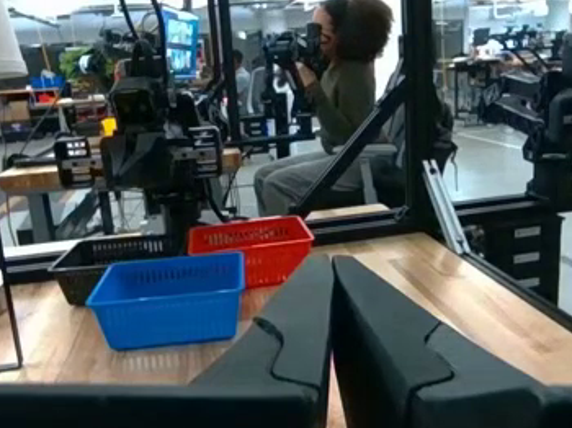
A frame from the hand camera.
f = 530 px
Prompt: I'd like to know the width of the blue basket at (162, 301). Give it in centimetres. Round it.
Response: It's about 14 centimetres across.

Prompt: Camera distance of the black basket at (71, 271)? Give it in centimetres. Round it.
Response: 62 centimetres.

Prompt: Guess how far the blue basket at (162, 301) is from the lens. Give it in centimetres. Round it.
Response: 52 centimetres from the camera.

